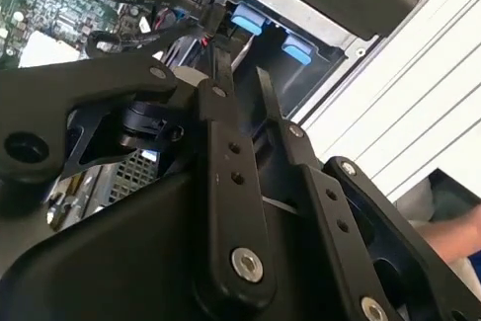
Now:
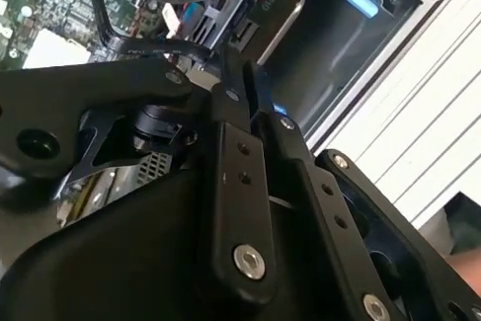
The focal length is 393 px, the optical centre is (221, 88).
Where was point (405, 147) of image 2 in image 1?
[376, 137]
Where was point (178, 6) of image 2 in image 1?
[154, 18]
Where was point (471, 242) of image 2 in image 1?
[450, 211]
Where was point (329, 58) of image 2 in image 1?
[282, 82]
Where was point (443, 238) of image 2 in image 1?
[425, 206]
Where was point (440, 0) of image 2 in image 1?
[364, 55]
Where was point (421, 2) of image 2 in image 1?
[346, 57]
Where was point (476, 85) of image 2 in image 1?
[446, 85]
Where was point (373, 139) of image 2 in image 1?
[346, 130]
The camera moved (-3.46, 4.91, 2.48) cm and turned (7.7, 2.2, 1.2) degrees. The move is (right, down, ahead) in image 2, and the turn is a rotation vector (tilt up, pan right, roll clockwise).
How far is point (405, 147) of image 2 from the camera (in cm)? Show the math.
In image 1: (376, 137)
Lens distortion: small
Without the rotation = (376, 137) rotated by (-7.7, -2.2, -1.2) degrees = (364, 188)
Shift in x = 364 - 405 = -41 px
Pixels from centre = 364 - 221 = 143 px
Depth = (focal length × move right - pixels from centre × move ahead) / shift = (393 × (-3.46) - 143 × 2.48) / (-41) = (-1359.78 - 354.64) / (-41) = -1714.42 / (-41) = 41.8 cm
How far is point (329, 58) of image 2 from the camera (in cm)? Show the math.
In image 1: (282, 82)
Lens distortion: small
Without the rotation = (282, 82) rotated by (-7.7, -2.2, -1.2) degrees = (267, 134)
Shift in y = 134 - 58 = 76 px
Pixels from centre = 134 - 88 = 46 px
Depth = (focal length × move down - pixels from centre × move ahead) / shift = (393 × 4.91 - 46 × 2.48) / 76 = (1929.63 - 114.08) / 76 = 1815.55 / 76 = 23.9 cm
